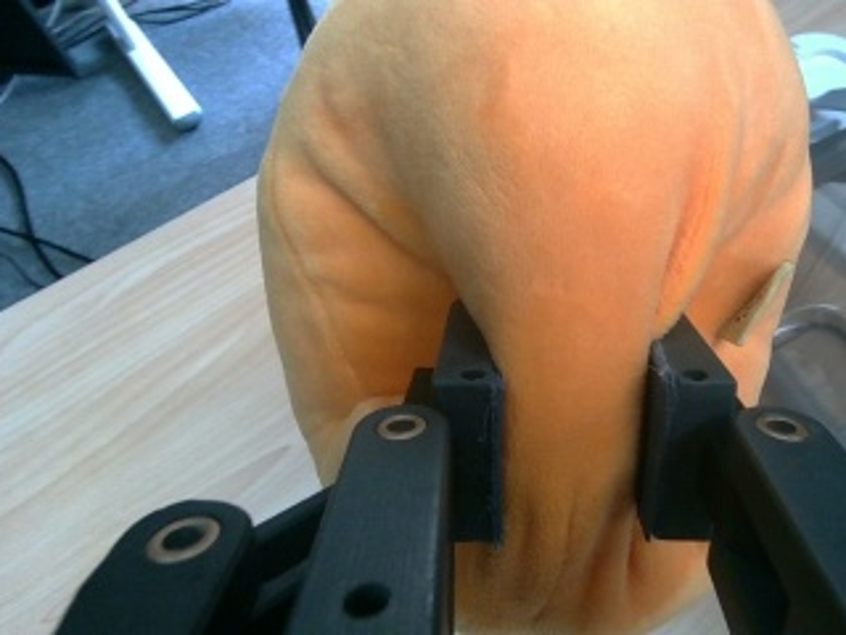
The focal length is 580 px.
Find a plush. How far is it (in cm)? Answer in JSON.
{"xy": [538, 157], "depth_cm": 7.4}
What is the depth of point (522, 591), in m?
0.094
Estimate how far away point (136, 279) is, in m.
0.371
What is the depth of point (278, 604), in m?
0.063
